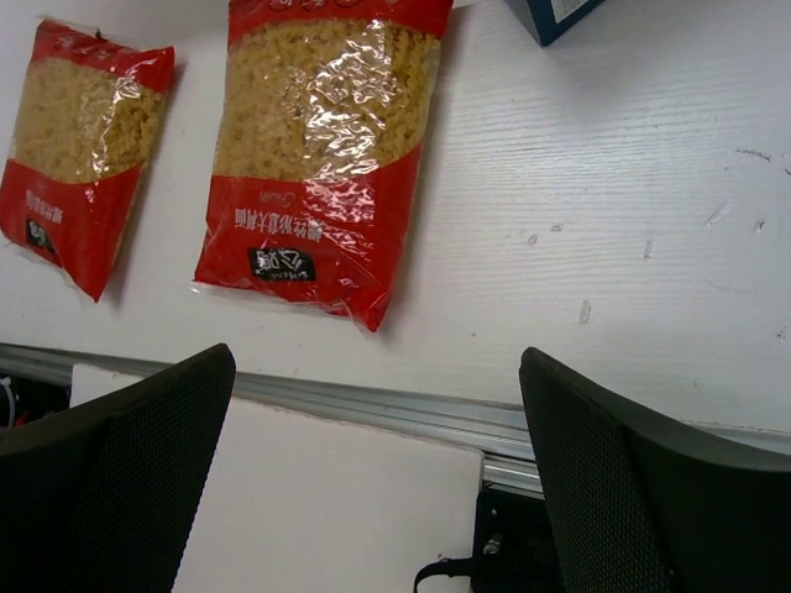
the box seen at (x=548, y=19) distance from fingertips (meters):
0.229
